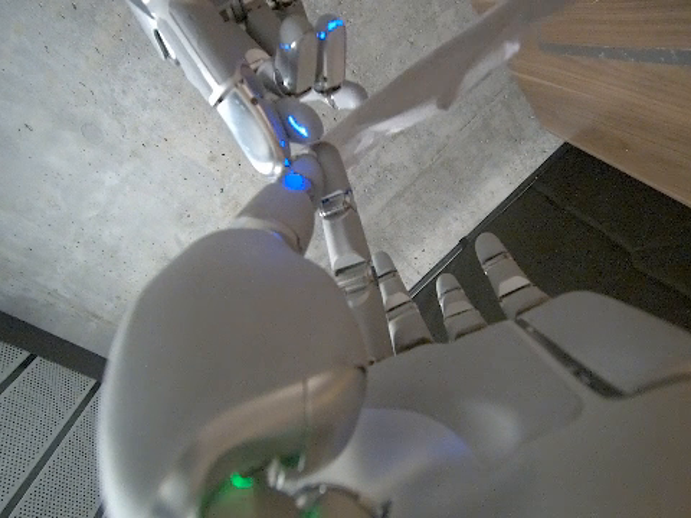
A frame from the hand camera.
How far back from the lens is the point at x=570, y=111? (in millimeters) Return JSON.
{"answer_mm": 581}
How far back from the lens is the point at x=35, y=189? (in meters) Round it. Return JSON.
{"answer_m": 0.91}
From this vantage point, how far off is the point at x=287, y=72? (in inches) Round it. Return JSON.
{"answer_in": 7}
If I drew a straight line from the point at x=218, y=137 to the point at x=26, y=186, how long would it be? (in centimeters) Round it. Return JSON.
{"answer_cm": 52}
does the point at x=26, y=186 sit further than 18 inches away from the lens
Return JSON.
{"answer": true}
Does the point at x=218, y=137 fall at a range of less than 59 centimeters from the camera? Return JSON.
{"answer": false}
